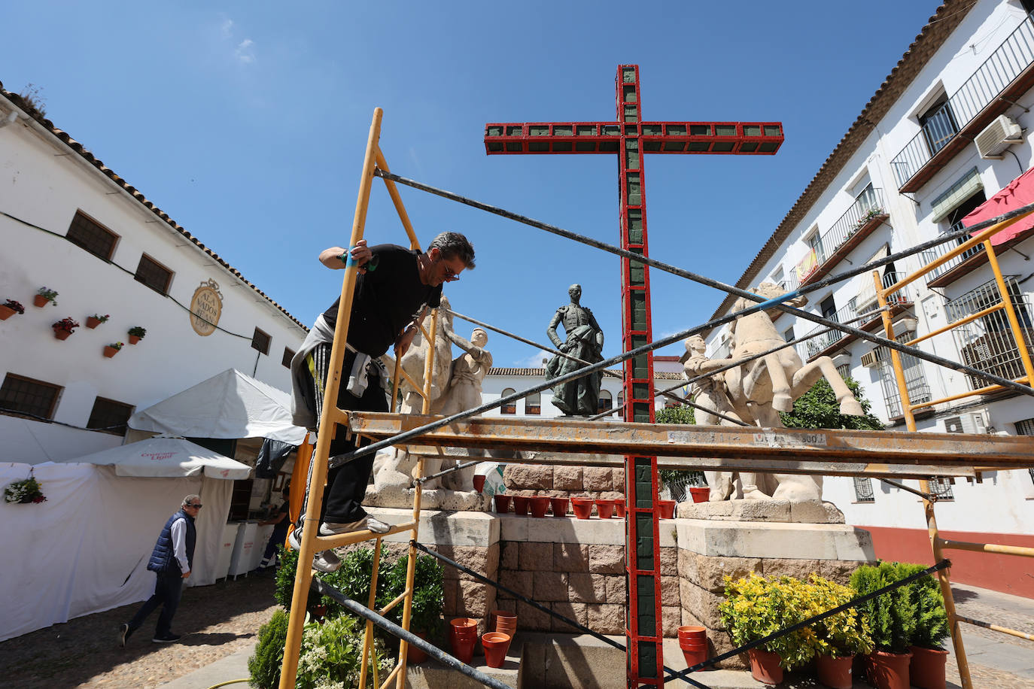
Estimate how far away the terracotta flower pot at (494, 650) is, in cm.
389.3
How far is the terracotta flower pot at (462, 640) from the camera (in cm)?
403.9
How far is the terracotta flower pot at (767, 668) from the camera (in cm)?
385.4
